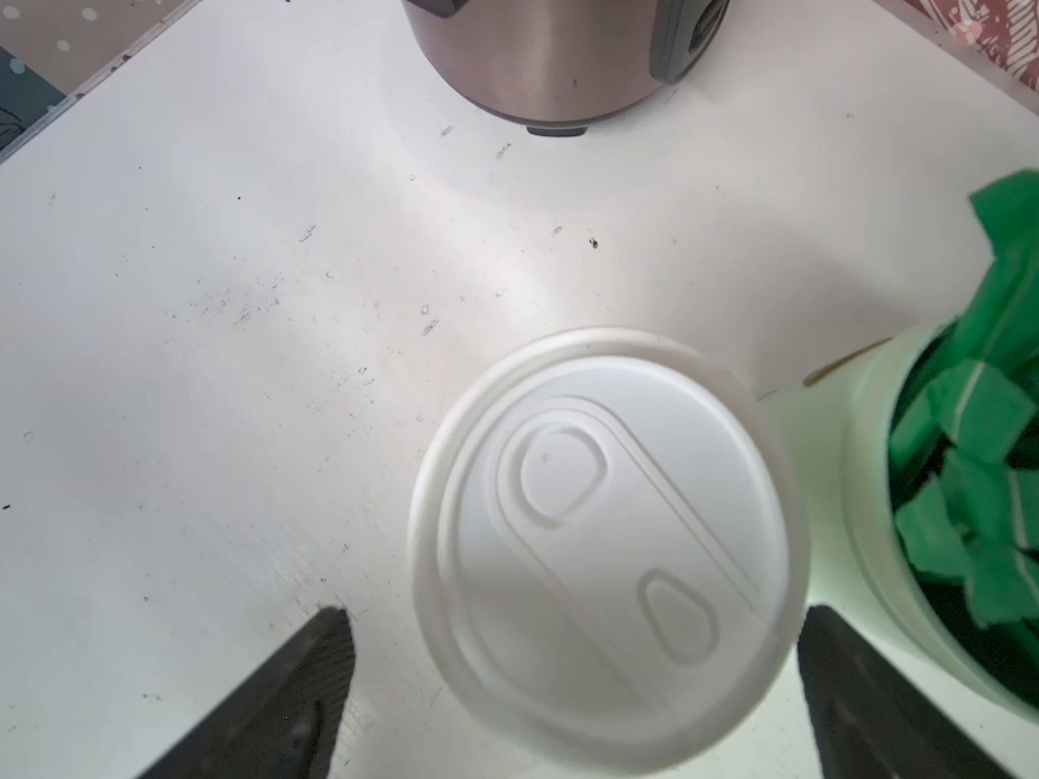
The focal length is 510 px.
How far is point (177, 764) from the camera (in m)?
0.061
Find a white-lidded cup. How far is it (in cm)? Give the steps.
Location: (612, 527)
Opposite edges: (425, 456), (794, 641)
Size in pixels = √((794 − 425)² + (641 − 456)²) = 413 px
Actual size ≈ 8.4 cm
Depth = focal length × actual size ÷ size in pixels = 510 × 8.4 ÷ 413 = 10.4 cm
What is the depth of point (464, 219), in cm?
31.7
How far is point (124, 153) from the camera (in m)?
0.330
